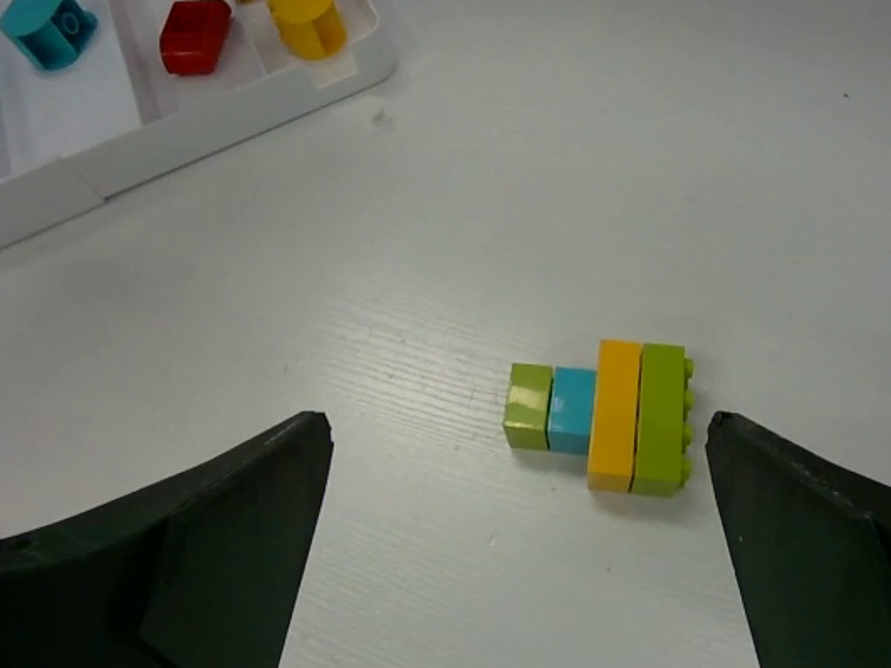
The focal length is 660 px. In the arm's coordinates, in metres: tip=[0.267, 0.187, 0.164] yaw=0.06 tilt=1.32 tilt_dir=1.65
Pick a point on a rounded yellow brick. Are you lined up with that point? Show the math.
Rounded yellow brick: at (306, 17)
Spot straight below the gripper: (554, 548)
Offset right in the image: about -0.150 m
Offset up in the image: about 0.326 m
Image right, in the arm's axes = (cos(yaw), sin(yaw)) = (cos(0.06), sin(0.06)) = (0.998, 0.060)
Image up, in the arm's axes = (-sin(yaw), cos(yaw)) = (-0.060, 0.998)
Move = offset right * image right + offset up * image up = -0.150 * (0.998, 0.060) + 0.326 * (-0.060, 0.998) = (-0.169, 0.316) m
Target = tip + move = (0.267, 0.187) + (-0.169, 0.316) = (0.098, 0.503) m
Distance to move = sqrt((-0.169)^2 + 0.316^2) = 0.358 m
Lined up (within 0.02 m)? 0.358 >= 0.02, so no
